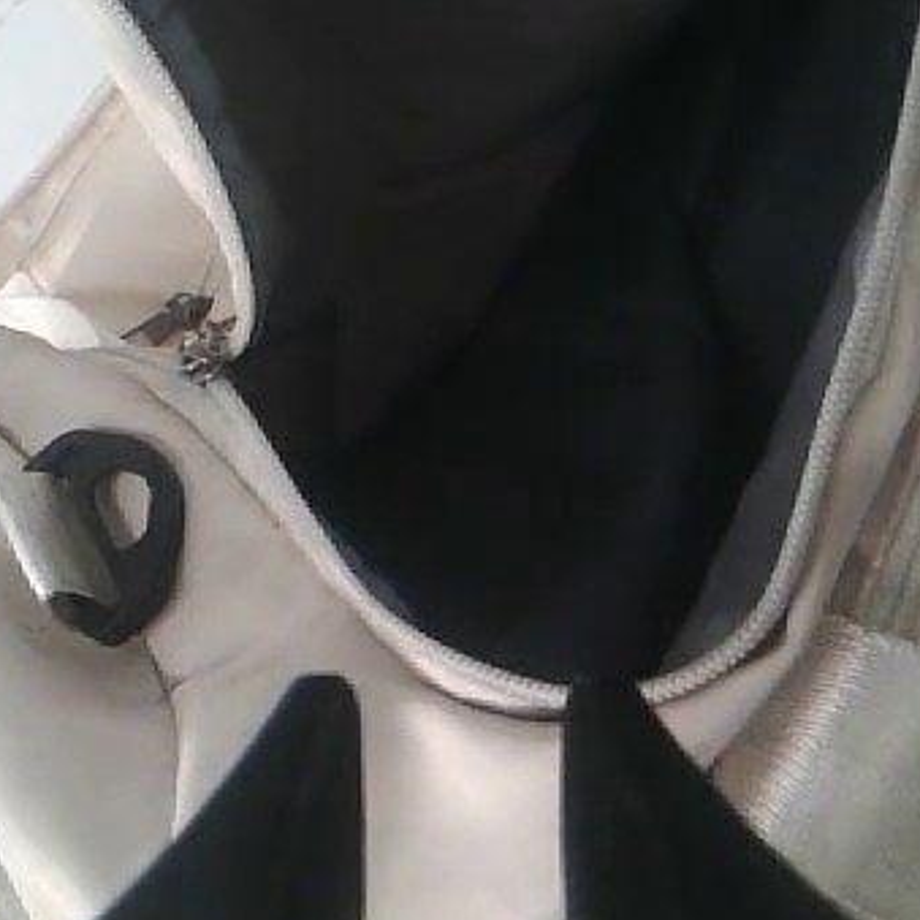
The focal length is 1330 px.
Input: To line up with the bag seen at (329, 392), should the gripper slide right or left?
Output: left
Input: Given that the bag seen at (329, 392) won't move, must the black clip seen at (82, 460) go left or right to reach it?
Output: right
